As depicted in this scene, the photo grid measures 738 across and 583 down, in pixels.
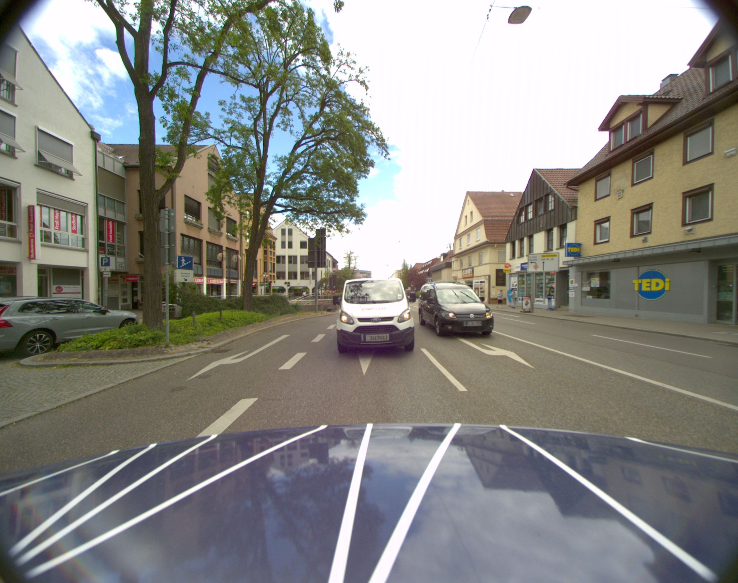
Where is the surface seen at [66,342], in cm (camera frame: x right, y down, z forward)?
(-940, 150, 802)

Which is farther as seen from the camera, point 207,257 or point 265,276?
point 265,276

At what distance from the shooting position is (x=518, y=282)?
954 inches

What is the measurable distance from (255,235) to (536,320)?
15951mm

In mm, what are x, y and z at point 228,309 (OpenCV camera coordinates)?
(-8355, 902, 15262)

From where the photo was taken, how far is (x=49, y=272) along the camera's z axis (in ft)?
54.1

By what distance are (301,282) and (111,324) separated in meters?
46.4

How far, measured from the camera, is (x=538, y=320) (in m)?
14.2

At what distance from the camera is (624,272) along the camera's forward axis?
14.1m

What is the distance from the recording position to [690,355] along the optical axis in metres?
6.36

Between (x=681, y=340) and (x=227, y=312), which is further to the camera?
(x=227, y=312)

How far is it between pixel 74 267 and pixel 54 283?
2818 mm

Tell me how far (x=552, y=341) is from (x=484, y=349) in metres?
2.96

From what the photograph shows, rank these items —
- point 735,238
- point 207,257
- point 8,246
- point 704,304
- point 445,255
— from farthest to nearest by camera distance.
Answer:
point 445,255 → point 207,257 → point 8,246 → point 704,304 → point 735,238

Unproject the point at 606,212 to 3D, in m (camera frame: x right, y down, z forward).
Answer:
(13.87, -4.78, 15.20)

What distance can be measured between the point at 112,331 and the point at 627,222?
24.3 metres

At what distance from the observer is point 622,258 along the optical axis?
13297 mm

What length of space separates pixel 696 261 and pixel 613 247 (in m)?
4.06

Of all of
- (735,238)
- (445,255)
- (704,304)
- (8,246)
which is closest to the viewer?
(735,238)

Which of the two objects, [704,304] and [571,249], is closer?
[704,304]

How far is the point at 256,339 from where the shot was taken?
968 cm

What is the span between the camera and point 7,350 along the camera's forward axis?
6.73m

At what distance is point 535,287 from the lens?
21827 mm
